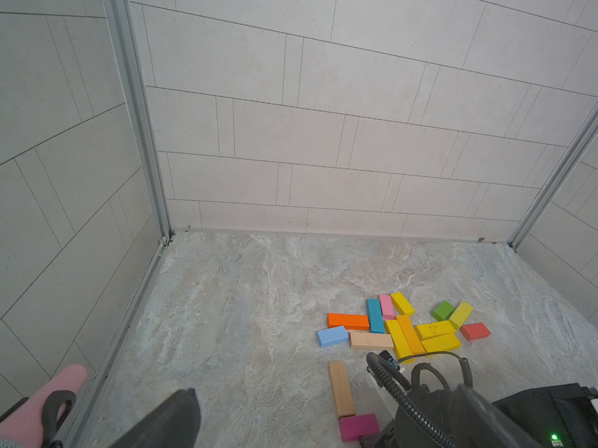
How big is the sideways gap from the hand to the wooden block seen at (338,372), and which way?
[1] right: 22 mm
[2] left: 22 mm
[1]

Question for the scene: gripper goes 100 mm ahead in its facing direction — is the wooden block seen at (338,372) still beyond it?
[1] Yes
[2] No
[1]

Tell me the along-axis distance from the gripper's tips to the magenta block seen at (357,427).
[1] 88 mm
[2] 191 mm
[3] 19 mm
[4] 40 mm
[2]

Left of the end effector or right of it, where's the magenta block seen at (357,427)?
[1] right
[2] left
[1]

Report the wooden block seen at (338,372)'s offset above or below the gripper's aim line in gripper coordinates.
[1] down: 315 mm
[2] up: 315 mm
[1]

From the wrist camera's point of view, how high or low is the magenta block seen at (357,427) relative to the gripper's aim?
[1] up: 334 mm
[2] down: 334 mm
[2]

